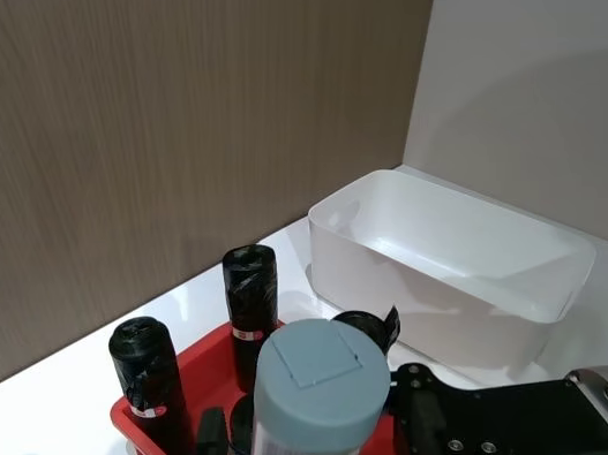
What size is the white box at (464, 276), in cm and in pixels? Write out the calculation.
Physical span ≈ 32.2 cm
Edge pixels: (318, 203), (555, 322)
Span in the image = √((555 − 318)² + (322 − 203)²) = 265 px
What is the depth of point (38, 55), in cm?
37.0
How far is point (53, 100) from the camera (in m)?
0.394
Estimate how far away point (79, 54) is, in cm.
39.3
